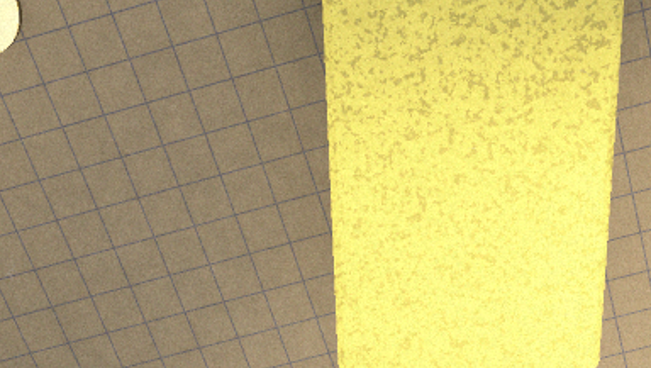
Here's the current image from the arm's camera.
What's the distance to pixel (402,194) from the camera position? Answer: It's 22.1 centimeters away.
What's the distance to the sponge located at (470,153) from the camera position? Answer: It's 21.7 centimeters away.
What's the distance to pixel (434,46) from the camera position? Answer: It's 21.1 centimeters away.
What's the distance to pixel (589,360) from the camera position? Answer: It's 23.0 centimeters away.
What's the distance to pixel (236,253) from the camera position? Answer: It's 26.4 centimeters away.
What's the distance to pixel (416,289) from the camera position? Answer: It's 22.8 centimeters away.
